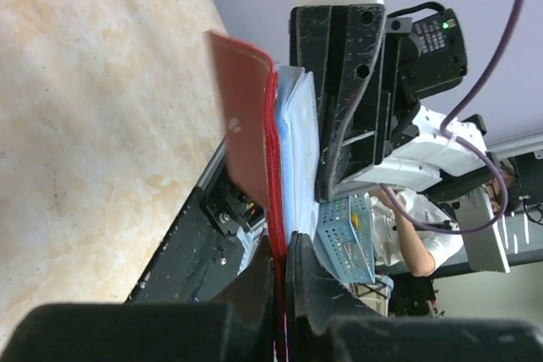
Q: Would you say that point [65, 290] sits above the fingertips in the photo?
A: No.
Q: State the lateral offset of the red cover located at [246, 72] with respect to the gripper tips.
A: Just about 0.6 inches left.
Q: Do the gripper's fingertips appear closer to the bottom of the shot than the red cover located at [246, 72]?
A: Yes.
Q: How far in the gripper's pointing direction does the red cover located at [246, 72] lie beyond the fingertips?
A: Something like 1.5 inches.
